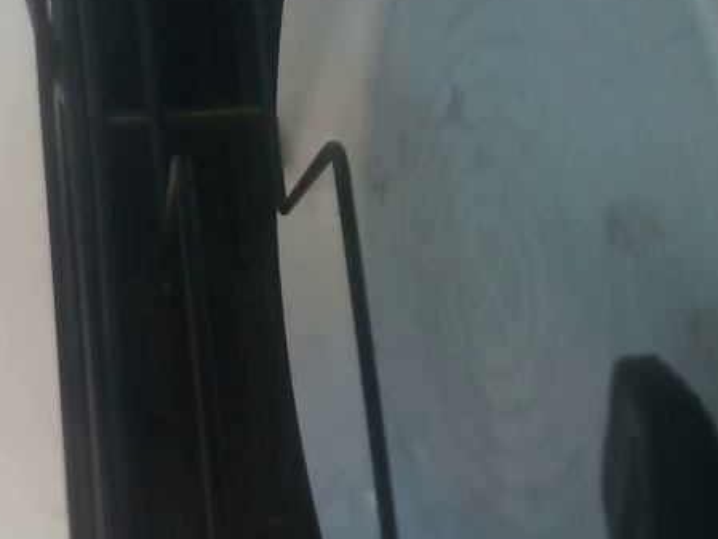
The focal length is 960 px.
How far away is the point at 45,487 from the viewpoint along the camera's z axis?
0.853 ft

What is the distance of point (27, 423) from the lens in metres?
0.262

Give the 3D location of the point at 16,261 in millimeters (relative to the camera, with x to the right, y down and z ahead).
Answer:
(-95, -2, 270)

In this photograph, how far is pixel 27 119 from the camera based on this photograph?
278 mm

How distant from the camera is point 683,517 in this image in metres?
0.079

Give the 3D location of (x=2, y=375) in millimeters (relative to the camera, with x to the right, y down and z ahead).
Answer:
(-96, 28, 263)

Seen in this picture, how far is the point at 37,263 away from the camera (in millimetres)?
271

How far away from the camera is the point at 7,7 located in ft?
0.927

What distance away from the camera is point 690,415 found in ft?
0.319

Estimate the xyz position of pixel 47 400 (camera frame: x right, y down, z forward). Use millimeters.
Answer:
(-84, 35, 265)

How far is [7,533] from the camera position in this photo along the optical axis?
256mm

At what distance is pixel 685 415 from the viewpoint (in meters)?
0.097

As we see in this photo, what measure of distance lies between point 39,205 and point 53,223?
0.010 meters
